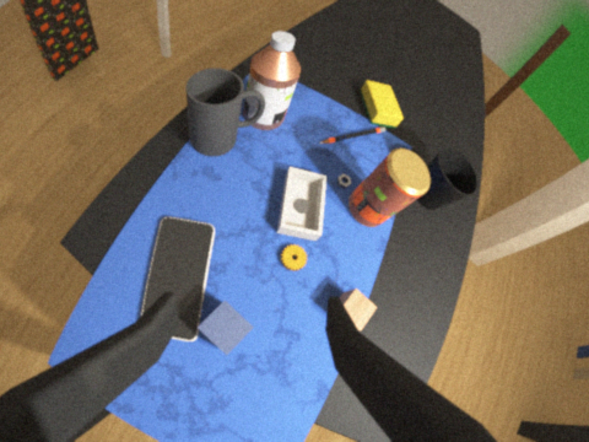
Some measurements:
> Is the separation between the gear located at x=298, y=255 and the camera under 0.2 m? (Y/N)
N.
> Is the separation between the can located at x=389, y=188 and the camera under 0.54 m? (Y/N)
Y.
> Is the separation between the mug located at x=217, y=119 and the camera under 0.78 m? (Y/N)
Y.
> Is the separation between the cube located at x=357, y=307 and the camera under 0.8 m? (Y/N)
Y.
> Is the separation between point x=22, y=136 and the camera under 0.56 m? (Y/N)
N.
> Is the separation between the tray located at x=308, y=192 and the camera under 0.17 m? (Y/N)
N.
